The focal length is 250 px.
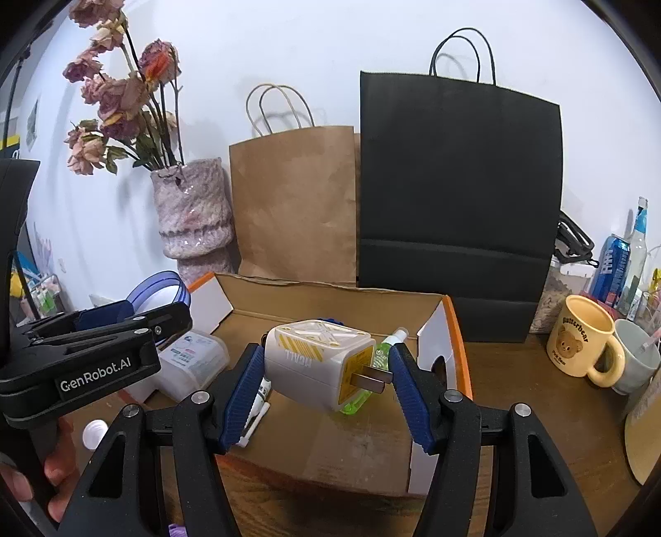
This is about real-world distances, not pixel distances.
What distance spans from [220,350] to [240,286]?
12.0cm

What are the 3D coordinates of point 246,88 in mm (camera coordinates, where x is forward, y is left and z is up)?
(321, 136, 323)

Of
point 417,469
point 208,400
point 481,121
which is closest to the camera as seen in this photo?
point 208,400

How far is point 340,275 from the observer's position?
348mm

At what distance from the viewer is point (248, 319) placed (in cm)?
35.8

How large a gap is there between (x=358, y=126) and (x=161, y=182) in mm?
301

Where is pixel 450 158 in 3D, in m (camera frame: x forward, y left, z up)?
(0.223, -0.130, 0.129)

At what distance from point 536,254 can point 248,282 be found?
0.383 meters

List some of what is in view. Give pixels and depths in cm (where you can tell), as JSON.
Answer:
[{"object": "white cap", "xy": [94, 432]}, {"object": "wipes pack", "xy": [194, 359], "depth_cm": 22.4}]

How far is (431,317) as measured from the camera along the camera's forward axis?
0.283 metres

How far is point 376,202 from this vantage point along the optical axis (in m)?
0.263

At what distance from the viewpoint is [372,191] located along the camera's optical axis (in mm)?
259

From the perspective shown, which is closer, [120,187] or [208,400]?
[208,400]

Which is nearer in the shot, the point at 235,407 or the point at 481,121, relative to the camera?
the point at 235,407

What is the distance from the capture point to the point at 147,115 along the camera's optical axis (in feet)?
0.759

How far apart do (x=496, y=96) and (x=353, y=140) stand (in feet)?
0.633

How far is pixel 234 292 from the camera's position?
35.8 centimetres

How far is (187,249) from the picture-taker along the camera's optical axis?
1.109 ft
